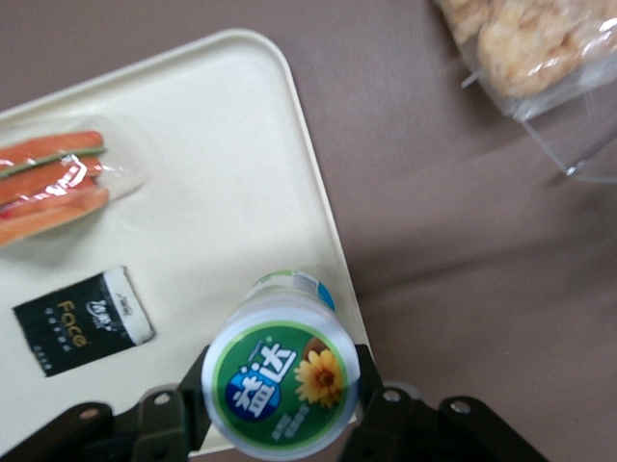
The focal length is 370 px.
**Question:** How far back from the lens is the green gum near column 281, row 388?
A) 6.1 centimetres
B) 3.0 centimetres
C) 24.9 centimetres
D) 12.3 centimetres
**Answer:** D

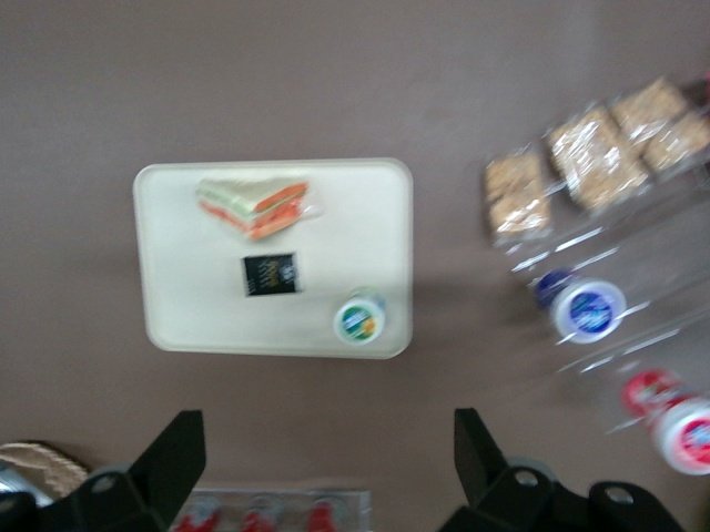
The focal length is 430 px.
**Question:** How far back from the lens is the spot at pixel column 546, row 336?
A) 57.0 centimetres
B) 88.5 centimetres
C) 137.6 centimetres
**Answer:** A

